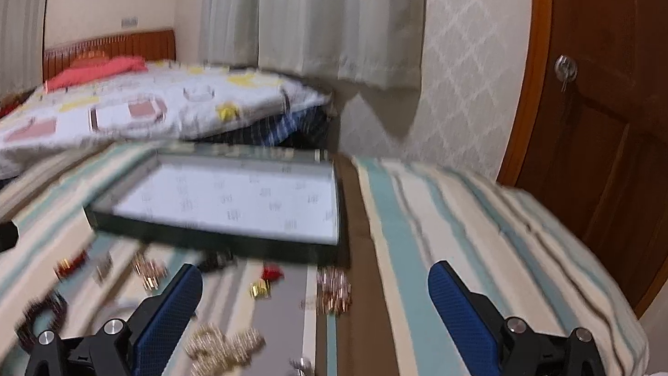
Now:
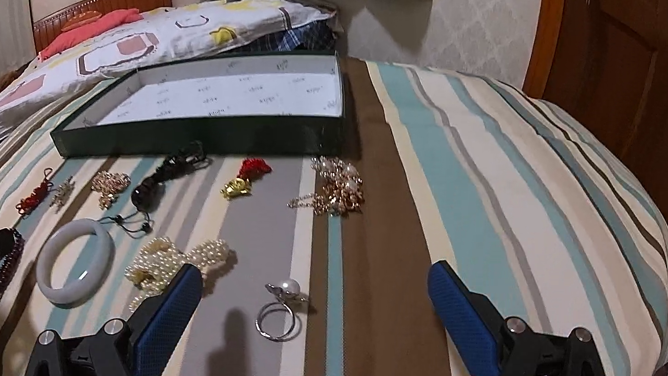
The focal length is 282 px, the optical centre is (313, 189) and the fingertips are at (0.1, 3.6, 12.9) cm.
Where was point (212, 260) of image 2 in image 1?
[248, 343]
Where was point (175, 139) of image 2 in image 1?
[202, 239]
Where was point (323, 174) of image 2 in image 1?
[323, 283]
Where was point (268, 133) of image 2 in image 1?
[279, 245]
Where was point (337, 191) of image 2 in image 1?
[333, 298]
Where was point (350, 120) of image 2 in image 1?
[343, 239]
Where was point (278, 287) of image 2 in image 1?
[296, 361]
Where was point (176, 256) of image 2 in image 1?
[223, 340]
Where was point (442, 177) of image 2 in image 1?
[410, 285]
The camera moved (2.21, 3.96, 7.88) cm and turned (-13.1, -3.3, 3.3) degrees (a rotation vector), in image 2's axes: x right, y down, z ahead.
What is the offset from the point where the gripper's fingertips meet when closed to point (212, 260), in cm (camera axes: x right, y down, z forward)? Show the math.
Same point in image 1: (248, 343)
Lens distortion: large, but it has little effect on this depth
Without the rotation = (248, 343) rotated by (13.1, 3.3, -3.3) degrees = (276, 269)
Disparity in x = 276 - 212 = 64 px
Pixels from centre = 276 - 313 = -37 px
Depth = (focal length * move right - pixels from centre * move ahead) / disparity = (282 * 2.21 - (-37) * 7.88) / 64 = (623.22 - (-291.56)) / 64 = 914.78 / 64 = 14.3 cm
Right of the camera ≈ -5.5 cm
Down from the camera ≈ 3.9 cm
From the fingertips = (right, down, depth) - fingertips = (-5.5, 3.9, 14.3) - (0.1, 3.6, 12.9) = (-5.6, 0.3, 1.4) cm
Would the fingertips close on that exact spot? no
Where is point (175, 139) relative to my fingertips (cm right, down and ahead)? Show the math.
Same point in image 1: (202, 239)
Lens distortion: too large to triangulate
Depth ≈ 21.8 cm
Right of the camera ≈ -11.7 cm
Down from the camera ≈ -4.2 cm
From the fingertips = (right, down, depth) - fingertips = (-11.7, -4.2, 21.8) - (0.1, 3.6, 12.9) = (-11.8, -7.8, 8.9) cm
Would the fingertips close on that exact spot? no
